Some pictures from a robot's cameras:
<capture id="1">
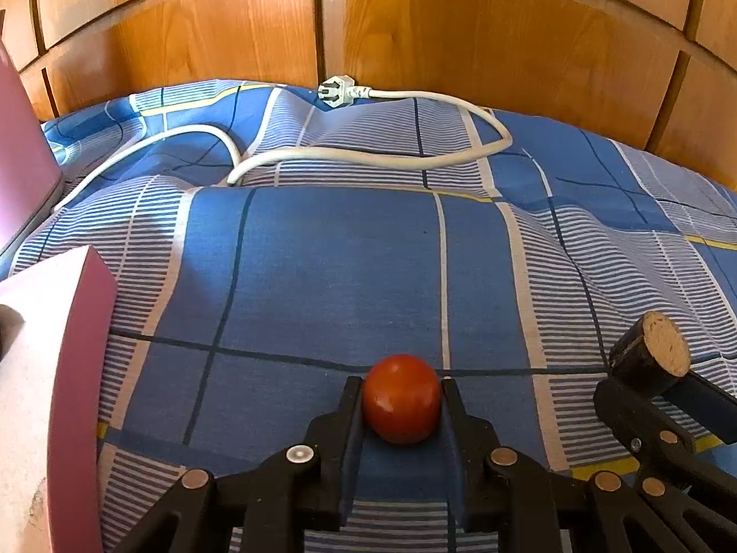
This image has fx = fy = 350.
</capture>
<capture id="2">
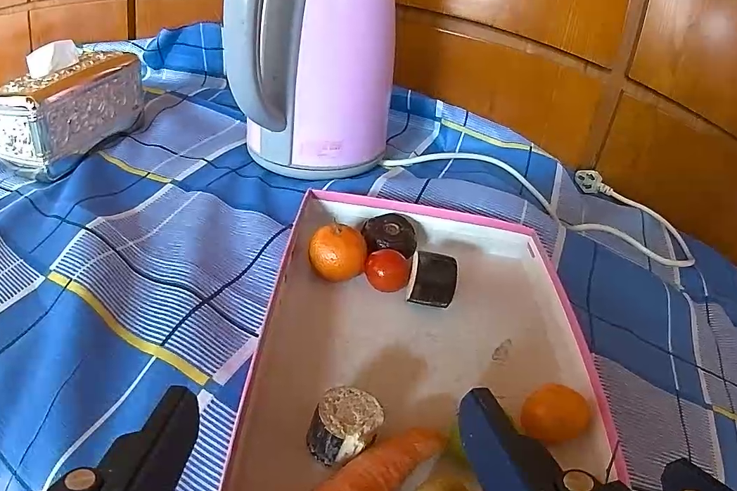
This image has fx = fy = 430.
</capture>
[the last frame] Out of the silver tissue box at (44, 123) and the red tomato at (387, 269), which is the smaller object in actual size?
red tomato
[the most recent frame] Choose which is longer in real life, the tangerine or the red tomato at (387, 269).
tangerine
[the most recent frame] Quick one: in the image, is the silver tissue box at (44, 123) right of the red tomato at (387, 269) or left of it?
left
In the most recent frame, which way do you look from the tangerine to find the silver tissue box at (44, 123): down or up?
up
